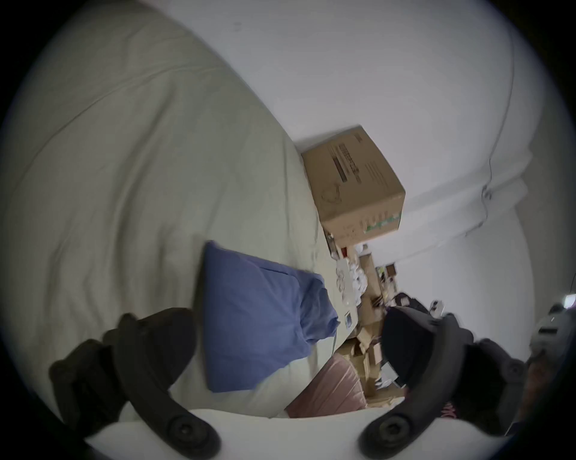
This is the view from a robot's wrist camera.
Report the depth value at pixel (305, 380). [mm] Depth: 293 mm.
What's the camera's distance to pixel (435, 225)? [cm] Estimated at 243.0 cm.
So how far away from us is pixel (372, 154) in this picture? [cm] About 90.1 cm from the camera.
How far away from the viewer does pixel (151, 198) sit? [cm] Around 15.2 cm.
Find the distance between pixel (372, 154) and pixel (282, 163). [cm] Roughly 62.8 cm in a straight line.
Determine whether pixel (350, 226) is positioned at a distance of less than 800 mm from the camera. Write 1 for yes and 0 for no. 0
